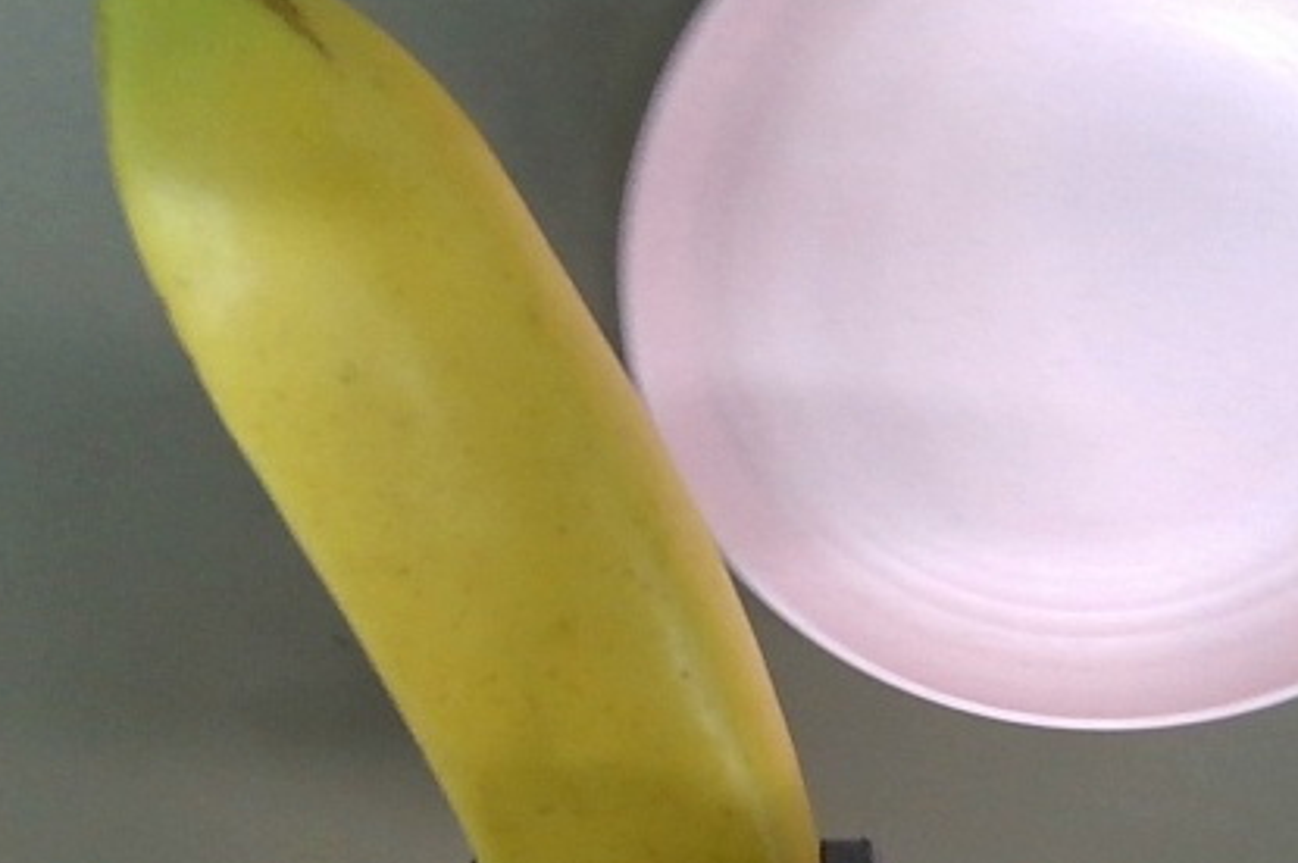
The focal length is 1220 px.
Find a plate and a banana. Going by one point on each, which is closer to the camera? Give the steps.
Plate: at (1143, 239), depth ~ 24.5 cm
Banana: at (414, 379), depth ~ 10.6 cm
Comparison: 10.6 < 24.5
Closer: banana
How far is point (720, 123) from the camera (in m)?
0.245
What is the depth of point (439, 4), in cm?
26.3
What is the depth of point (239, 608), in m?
0.338
